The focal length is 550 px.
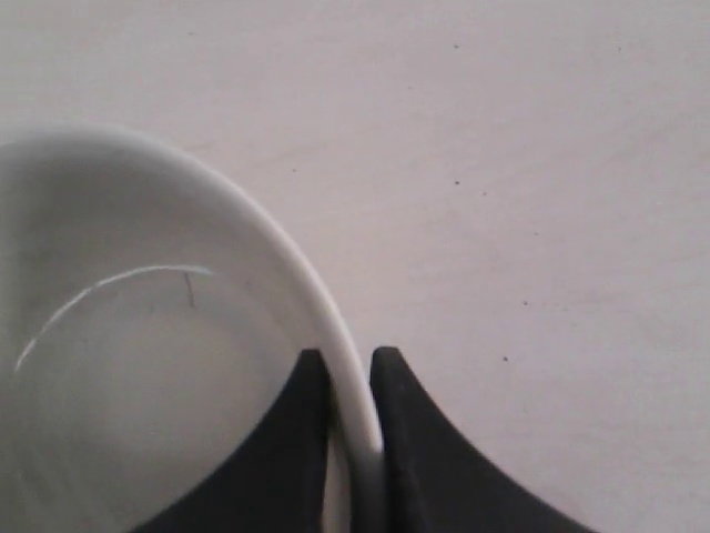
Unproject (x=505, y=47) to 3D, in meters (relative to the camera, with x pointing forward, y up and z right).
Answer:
(0.159, 0.057, 0.044)

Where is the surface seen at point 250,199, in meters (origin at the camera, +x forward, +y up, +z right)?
(0.160, 0.013, -0.030)

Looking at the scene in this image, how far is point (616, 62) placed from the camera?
0.155m

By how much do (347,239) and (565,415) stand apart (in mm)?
74

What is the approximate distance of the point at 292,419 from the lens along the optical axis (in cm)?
8.7

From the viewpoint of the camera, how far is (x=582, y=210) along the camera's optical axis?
0.150 metres

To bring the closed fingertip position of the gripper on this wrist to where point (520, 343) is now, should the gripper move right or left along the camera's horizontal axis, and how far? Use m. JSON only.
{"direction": "right", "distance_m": 0.045}

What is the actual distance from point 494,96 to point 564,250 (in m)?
0.048

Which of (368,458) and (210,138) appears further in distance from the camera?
(210,138)

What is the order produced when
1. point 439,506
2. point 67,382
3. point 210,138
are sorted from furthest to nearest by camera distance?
point 210,138
point 67,382
point 439,506

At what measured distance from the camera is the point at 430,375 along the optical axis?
0.486 feet

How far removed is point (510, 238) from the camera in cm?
15.1

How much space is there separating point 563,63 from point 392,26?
0.050 meters

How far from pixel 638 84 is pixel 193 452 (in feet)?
0.507

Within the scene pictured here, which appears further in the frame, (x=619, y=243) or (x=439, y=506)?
(x=619, y=243)

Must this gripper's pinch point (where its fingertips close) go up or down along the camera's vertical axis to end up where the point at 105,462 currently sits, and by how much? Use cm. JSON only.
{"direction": "down", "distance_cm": 2.4}

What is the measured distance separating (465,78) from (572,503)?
118 millimetres

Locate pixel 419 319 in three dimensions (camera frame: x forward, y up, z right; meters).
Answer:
(0.151, -0.021, 0.018)

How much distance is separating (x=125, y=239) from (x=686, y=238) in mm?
149

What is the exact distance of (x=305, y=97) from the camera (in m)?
0.163

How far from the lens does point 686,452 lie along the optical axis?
0.139m

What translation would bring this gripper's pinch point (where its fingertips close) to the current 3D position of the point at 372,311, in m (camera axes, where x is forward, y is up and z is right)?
(0.032, 0.013, 0.006)

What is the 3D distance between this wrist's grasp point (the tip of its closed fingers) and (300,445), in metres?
0.042

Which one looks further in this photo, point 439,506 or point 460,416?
point 460,416

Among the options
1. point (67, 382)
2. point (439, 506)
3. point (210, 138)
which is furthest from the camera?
point (210, 138)

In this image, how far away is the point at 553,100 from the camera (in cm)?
15.5

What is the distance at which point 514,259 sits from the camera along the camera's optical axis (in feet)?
0.492
